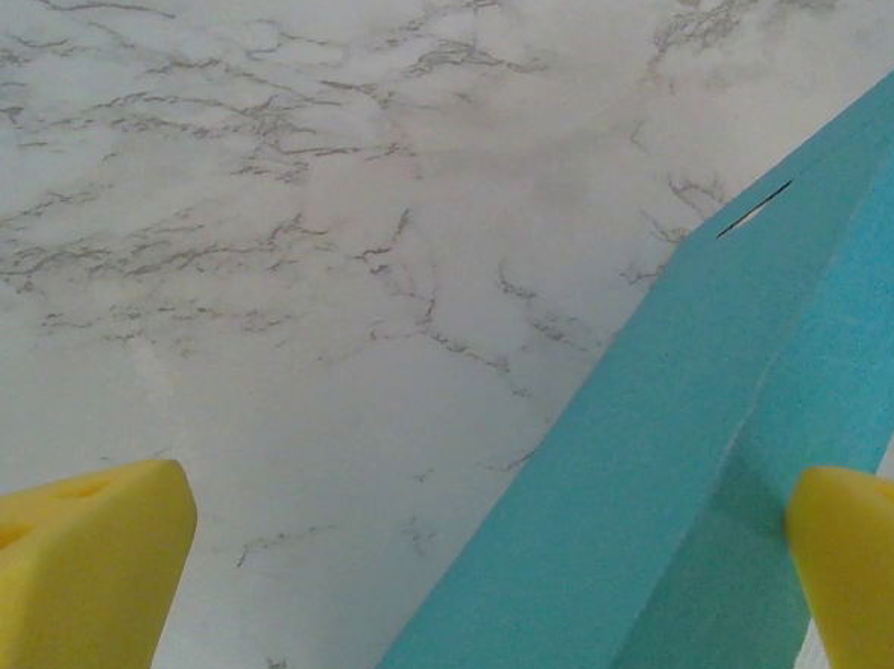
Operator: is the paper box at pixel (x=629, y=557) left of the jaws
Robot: Nope.
